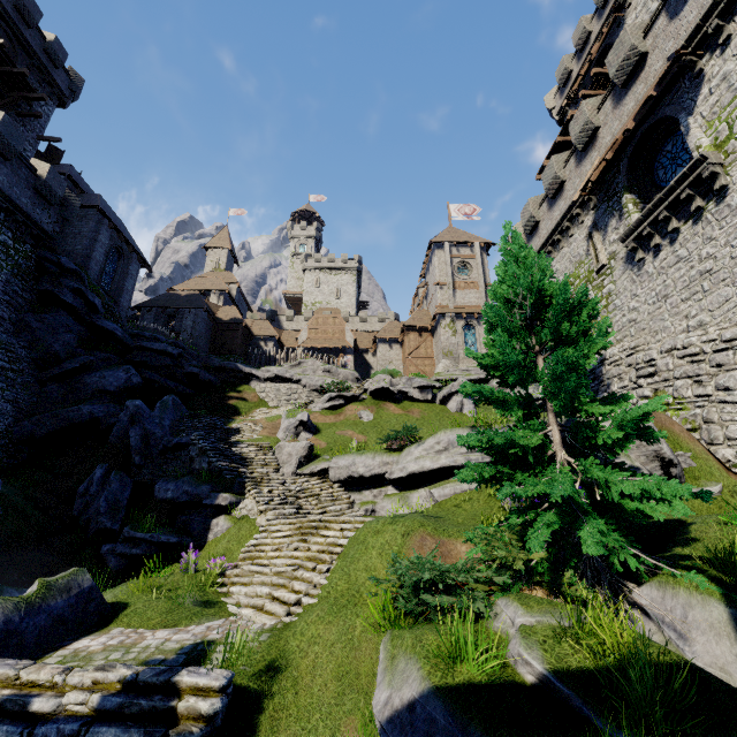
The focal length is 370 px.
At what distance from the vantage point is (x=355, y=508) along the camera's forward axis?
49.0 ft

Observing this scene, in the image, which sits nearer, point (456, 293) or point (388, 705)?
point (388, 705)

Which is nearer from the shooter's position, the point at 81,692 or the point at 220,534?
the point at 81,692

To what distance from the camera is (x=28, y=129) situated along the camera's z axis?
88.6 ft

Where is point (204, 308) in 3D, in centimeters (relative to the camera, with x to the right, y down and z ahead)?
(-1630, -600, 3659)

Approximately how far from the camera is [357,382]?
3375 cm

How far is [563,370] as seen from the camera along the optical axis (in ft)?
21.4

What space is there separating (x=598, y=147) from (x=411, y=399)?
57.2 feet

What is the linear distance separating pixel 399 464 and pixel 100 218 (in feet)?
92.1

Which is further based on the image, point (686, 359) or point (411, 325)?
point (411, 325)

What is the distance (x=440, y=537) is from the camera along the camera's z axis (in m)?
8.64

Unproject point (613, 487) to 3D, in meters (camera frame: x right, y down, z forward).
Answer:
(4.02, 1.96, 6.05)

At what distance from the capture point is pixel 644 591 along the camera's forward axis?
616 centimetres

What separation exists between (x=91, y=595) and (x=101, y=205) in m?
28.6

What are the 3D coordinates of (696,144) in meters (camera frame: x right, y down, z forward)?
(11.26, -7.70, 12.66)

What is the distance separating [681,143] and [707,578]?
16434 mm

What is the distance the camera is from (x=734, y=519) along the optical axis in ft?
24.5

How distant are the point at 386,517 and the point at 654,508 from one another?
18.9 ft

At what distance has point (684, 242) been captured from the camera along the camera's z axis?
523 inches

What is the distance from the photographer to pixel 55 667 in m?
5.64

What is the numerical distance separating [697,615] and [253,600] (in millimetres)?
8462

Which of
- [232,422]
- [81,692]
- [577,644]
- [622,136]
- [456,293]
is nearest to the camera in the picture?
[577,644]

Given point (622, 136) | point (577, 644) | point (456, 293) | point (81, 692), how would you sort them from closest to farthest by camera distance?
point (577, 644) < point (81, 692) < point (622, 136) < point (456, 293)
